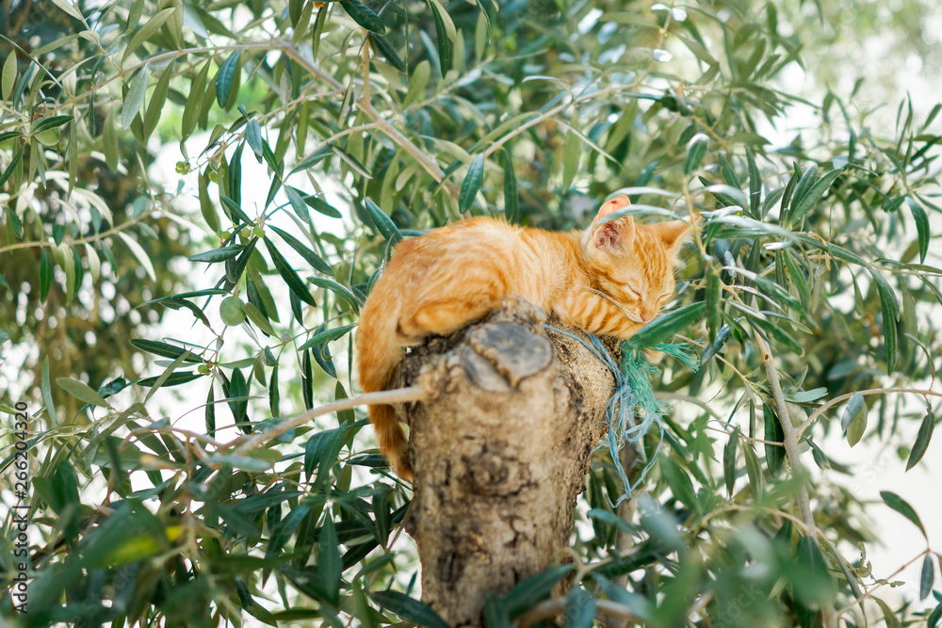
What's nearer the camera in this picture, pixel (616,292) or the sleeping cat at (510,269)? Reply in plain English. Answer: The sleeping cat at (510,269) is closer to the camera.
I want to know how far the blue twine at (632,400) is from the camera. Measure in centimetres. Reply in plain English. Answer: The depth is 56.3 centimeters.
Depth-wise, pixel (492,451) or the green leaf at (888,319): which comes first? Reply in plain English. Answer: Pixel (492,451), by the look of it.
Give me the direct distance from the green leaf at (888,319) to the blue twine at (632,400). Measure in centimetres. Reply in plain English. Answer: About 20.1 centimeters, straight-line.
